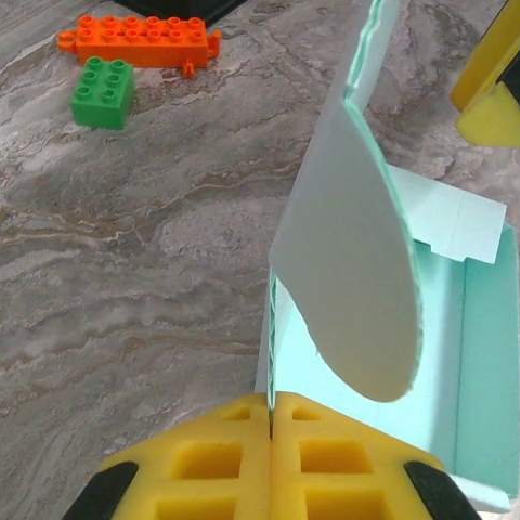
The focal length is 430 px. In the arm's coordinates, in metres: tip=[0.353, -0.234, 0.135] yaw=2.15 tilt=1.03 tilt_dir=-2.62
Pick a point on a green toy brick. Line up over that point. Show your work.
Green toy brick: pixel (103, 92)
Where the gripper would land: (242, 481)
Offset right in the image ~ -0.101 m
Offset up in the image ~ 0.222 m
Image right, in the arm's axes = (cos(yaw), sin(yaw)) = (cos(2.15), sin(2.15)) = (-0.547, 0.837)
Image up, in the arm's axes = (-sin(yaw), cos(yaw)) = (-0.837, -0.547)
Move = offset right * image right + offset up * image up = -0.101 * (-0.547, 0.837) + 0.222 * (-0.837, -0.547) = (-0.131, -0.206) m
Target = tip + move = (0.353, -0.234) + (-0.131, -0.206) = (0.222, -0.440) m
Distance to move = sqrt((-0.131)**2 + (-0.206)**2) = 0.244 m
Lined up before moving (within 0.02 m)? 0.244 >= 0.02, so no
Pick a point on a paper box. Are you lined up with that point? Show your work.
Paper box: pixel (475, 358)
Where the gripper would land: (242, 481)
Offset right in the image ~ 0.119 m
Offset up in the image ~ 0.058 m
Image right, in the arm's axes = (cos(yaw), sin(yaw)) = (cos(2.15), sin(2.15)) = (-0.547, 0.837)
Image up, in the arm's axes = (-sin(yaw), cos(yaw)) = (-0.837, -0.547)
Move = offset right * image right + offset up * image up = 0.119 * (-0.547, 0.837) + 0.058 * (-0.837, -0.547) = (-0.114, 0.068) m
Target = tip + move = (0.353, -0.234) + (-0.114, 0.068) = (0.239, -0.166) m
Distance to move = sqrt((-0.114)**2 + 0.068**2) = 0.133 m
Lined up (within 0.02 m)? 0.133 >= 0.02, so no
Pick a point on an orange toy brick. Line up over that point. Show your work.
Orange toy brick: pixel (139, 38)
Where the gripper would land: (242, 481)
Offset right in the image ~ -0.090 m
Offset up in the image ~ 0.292 m
Image right, in the arm's axes = (cos(yaw), sin(yaw)) = (cos(2.15), sin(2.15)) = (-0.547, 0.837)
Image up, in the arm's axes = (-sin(yaw), cos(yaw)) = (-0.837, -0.547)
Move = offset right * image right + offset up * image up = -0.090 * (-0.547, 0.837) + 0.292 * (-0.837, -0.547) = (-0.195, -0.235) m
Target = tip + move = (0.353, -0.234) + (-0.195, -0.235) = (0.158, -0.469) m
Distance to move = sqrt((-0.195)**2 + (-0.235)**2) = 0.305 m
Lined up before moving (within 0.02 m)? 0.305 >= 0.02, so no
